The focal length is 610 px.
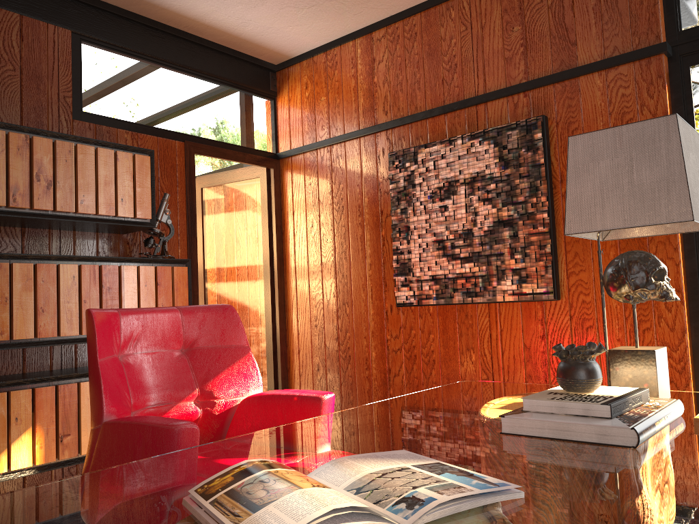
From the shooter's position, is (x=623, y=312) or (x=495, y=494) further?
(x=623, y=312)

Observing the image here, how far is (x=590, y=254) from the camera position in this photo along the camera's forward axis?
108 inches

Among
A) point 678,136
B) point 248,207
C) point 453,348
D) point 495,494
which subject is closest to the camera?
point 495,494

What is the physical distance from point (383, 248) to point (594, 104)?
4.39ft

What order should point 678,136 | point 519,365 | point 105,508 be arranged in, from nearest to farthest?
point 105,508, point 678,136, point 519,365

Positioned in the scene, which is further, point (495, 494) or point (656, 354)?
point (656, 354)

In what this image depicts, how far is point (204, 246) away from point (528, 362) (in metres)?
2.46

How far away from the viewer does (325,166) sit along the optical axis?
12.5 ft

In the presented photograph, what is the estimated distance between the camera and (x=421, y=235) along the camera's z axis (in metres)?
3.26

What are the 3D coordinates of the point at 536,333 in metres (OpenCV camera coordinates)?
(0.89, 0.34, 2.89)

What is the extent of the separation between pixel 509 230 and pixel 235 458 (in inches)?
80.7

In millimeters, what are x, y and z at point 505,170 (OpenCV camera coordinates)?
(758, -446, 2943)

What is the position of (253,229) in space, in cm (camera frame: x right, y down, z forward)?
(-65, -22, 412)

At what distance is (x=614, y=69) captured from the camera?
2.69 m

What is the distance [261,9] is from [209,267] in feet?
5.95

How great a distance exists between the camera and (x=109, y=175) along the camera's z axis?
2.81m

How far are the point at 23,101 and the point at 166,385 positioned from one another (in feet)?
5.49

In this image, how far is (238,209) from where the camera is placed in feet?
13.8

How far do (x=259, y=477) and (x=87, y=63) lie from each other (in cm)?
288

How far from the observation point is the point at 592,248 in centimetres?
273

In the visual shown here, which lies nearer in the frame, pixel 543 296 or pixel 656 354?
pixel 656 354

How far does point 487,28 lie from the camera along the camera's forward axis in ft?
10.2

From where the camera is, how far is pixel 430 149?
323 centimetres
